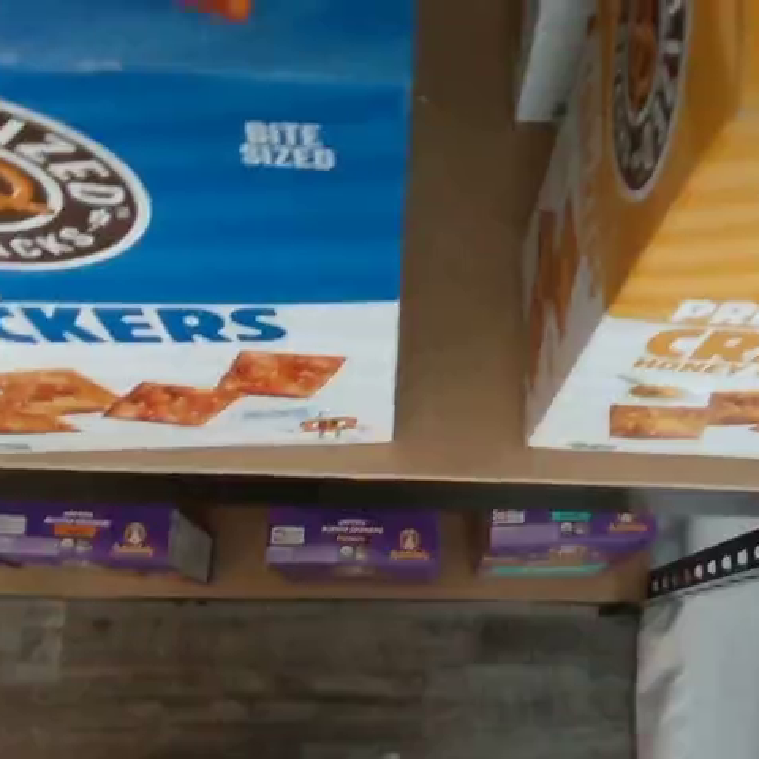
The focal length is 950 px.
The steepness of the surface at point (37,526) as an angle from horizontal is 1°.
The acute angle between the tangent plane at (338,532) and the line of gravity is 88°.
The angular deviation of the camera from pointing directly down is 16°.
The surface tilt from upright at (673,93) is 1°.
